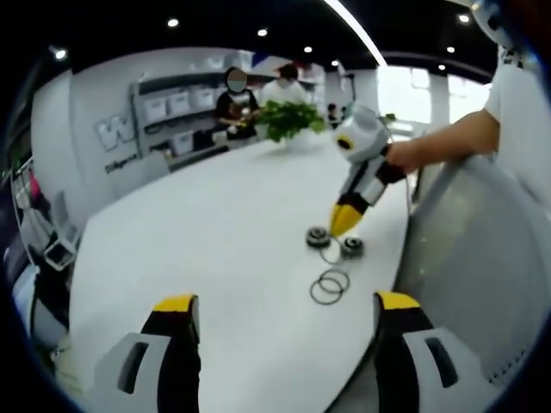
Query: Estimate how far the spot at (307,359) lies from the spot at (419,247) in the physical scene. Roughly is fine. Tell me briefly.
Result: Close to 11 inches.
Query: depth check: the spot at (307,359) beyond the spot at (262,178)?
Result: no
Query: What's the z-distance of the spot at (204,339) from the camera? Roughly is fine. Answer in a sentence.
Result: The spot at (204,339) sits about 7 inches away.
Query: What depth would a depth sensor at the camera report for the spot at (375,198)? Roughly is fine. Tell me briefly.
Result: Roughly 9 inches.
